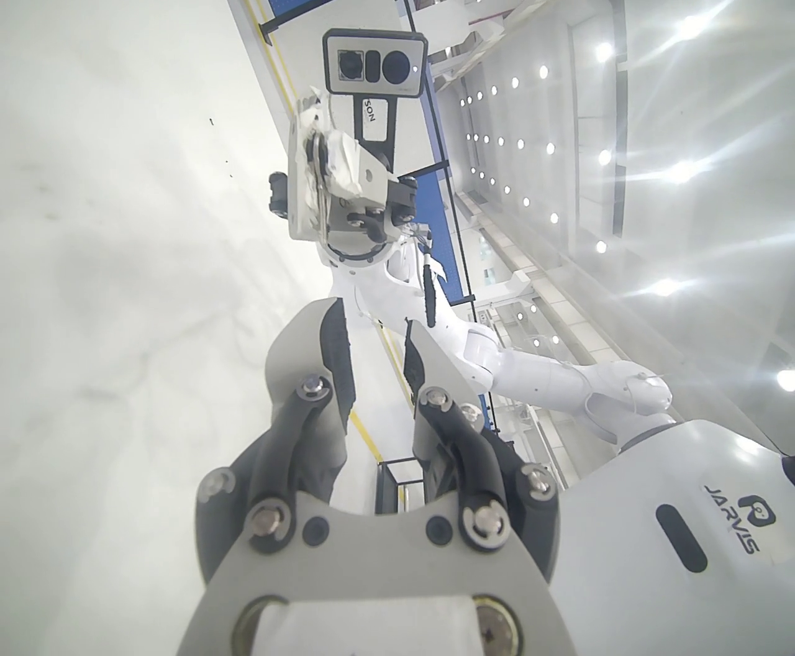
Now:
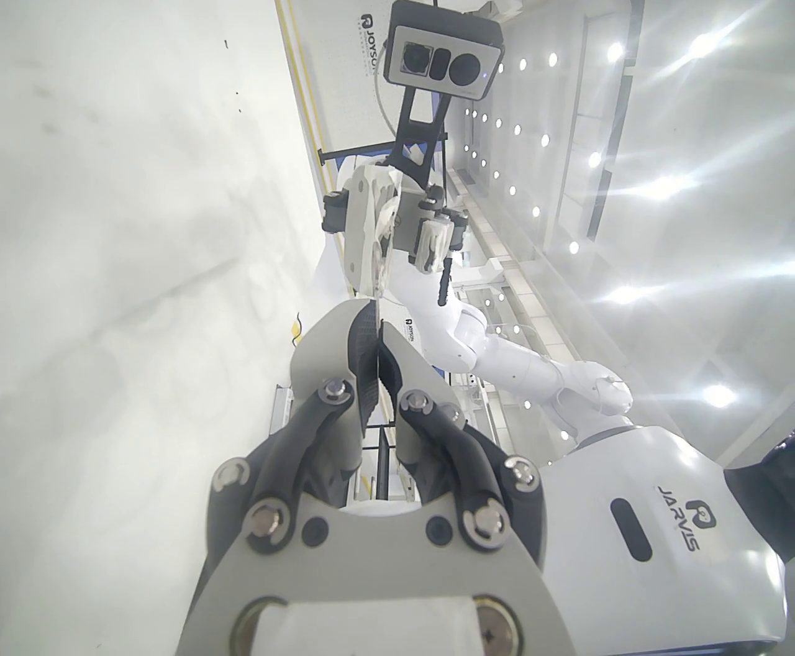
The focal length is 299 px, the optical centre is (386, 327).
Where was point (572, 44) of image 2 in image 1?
[561, 53]
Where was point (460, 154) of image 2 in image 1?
[468, 177]
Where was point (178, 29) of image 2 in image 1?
[164, 118]
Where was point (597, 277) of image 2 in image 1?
[632, 274]
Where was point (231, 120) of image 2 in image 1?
[223, 186]
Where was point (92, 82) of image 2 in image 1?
[88, 174]
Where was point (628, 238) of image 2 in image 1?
[657, 228]
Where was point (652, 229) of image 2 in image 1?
[680, 215]
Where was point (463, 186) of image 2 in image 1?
[475, 206]
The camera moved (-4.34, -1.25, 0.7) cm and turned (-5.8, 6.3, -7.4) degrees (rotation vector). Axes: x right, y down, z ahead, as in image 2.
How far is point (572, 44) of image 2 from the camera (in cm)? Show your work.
In image 1: (561, 53)
Lens distortion: too large to triangulate
Estimated depth ≈ 379.7 cm
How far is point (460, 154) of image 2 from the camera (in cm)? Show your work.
In image 1: (468, 177)
Lens distortion: small
With the camera's turn undone = (468, 177) rotated by (5.8, -6.3, 7.4) degrees = (458, 152)
Shift in x = 458 - 460 = -2 px, too small to triangulate
Estimated depth ≈ 670.8 cm
